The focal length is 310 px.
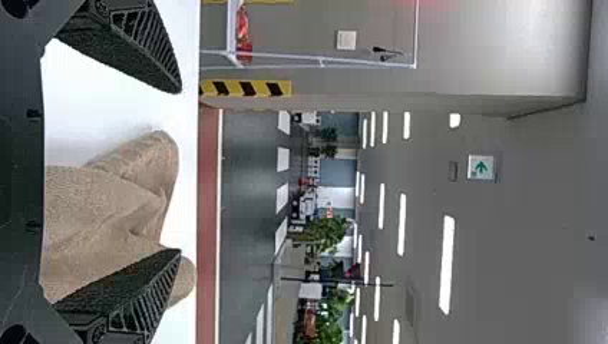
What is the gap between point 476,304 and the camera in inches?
126.65

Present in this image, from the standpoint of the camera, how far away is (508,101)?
7.012 ft

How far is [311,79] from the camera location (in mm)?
2098

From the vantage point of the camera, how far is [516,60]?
6.507 feet

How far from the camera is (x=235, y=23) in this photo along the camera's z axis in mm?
1874

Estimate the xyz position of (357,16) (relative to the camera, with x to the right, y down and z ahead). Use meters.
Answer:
(0.358, -1.031, 2.064)

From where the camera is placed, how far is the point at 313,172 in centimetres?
1042.1

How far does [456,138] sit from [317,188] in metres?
6.724

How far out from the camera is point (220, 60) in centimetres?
210.1

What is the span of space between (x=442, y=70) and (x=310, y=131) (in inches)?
345.03

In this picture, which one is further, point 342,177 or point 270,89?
point 342,177

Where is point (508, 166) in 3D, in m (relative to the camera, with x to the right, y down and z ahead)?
(1.833, -0.033, 2.767)

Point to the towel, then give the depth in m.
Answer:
[108,208], 0.307 m

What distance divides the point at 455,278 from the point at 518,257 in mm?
1316

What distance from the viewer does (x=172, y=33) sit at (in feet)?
1.671

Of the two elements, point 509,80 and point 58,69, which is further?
point 509,80

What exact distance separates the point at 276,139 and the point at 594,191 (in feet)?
16.978

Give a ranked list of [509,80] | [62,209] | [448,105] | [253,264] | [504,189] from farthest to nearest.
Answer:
[253,264] > [504,189] > [448,105] > [509,80] > [62,209]
